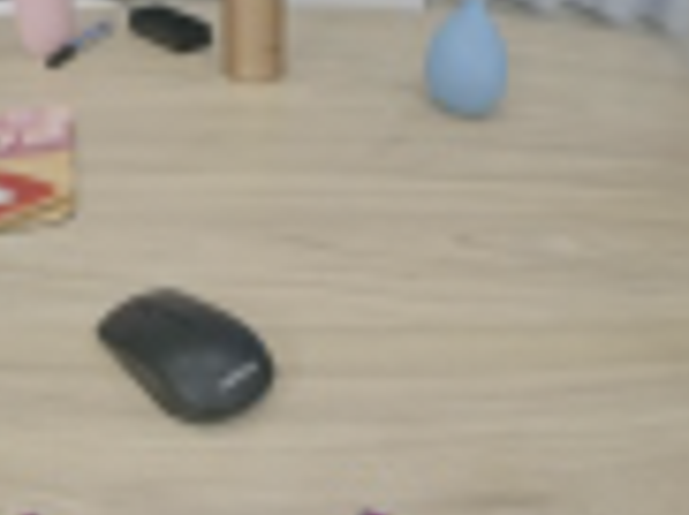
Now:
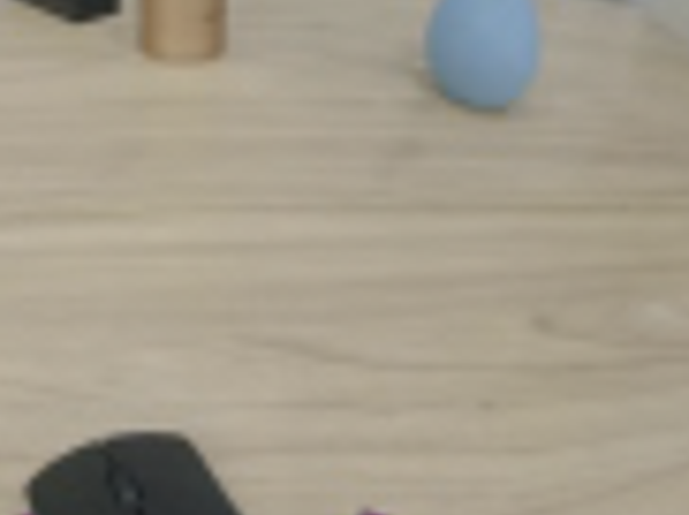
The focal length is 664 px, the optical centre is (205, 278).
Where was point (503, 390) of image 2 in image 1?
[424, 271]
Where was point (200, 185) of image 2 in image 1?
[254, 158]
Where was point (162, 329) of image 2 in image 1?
[221, 229]
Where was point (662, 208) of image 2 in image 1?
[598, 184]
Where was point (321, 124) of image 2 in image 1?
[342, 124]
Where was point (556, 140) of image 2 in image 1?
[522, 137]
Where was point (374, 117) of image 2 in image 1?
[382, 120]
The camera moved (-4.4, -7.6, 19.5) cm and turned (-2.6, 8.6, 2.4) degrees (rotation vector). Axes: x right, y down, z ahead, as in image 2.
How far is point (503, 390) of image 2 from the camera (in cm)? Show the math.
Match in image 1: (424, 271)
Lens distortion: too large to triangulate
Estimated depth: about 25.6 cm
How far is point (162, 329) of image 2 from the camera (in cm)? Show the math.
Match in image 1: (221, 229)
Lens distortion: small
Corrected for the turn = (221, 229) rotated by (2.6, -8.6, -2.4) degrees = (118, 199)
Shift in y = 199 - 329 = -130 px
Pixels from centre = 199 - 278 = -79 px
Depth = (focal length * move down - pixels from centre * move ahead) / shift = (664 * (-7.6) - (-79) * 19.5) / (-130) = (-5046.4 - (-1540.5)) / (-130) = -3505.9 / (-130) = 27.0 cm
